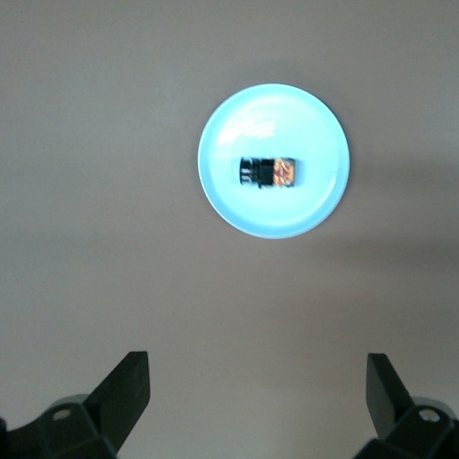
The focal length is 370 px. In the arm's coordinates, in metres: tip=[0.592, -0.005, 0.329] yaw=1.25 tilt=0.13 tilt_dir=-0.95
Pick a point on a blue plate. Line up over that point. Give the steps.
Blue plate: at (269, 120)
Where the gripper would land: (292, 234)
Gap right in the picture ~ -0.027 m
Gap up in the picture ~ 0.143 m
Picture right, in the arm's axes = (cos(yaw), sin(yaw)) = (cos(1.25), sin(1.25)) = (0.315, 0.949)
Picture up, in the arm's axes = (-sin(yaw), cos(yaw)) = (-0.949, 0.315)
Move = gap right * picture right + gap up * picture up = -0.027 * (0.315, 0.949) + 0.143 * (-0.949, 0.315) = (-0.144, 0.019) m
Target = tip + move = (0.592, -0.005) + (-0.144, 0.019) = (0.448, 0.014) m
Distance to move = sqrt((-0.144)**2 + 0.019**2) = 0.145 m
Lined up to begin with (within 0.02 m)? 0.145 >= 0.02, so no
